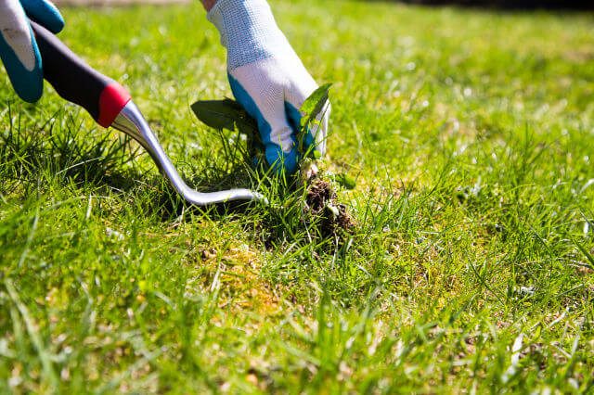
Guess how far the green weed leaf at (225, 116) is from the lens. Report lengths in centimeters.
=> Its depth is about 60.4 cm.
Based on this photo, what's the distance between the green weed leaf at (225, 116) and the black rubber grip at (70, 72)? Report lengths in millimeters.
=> Looks like 158 mm.
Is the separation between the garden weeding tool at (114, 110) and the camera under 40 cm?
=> No
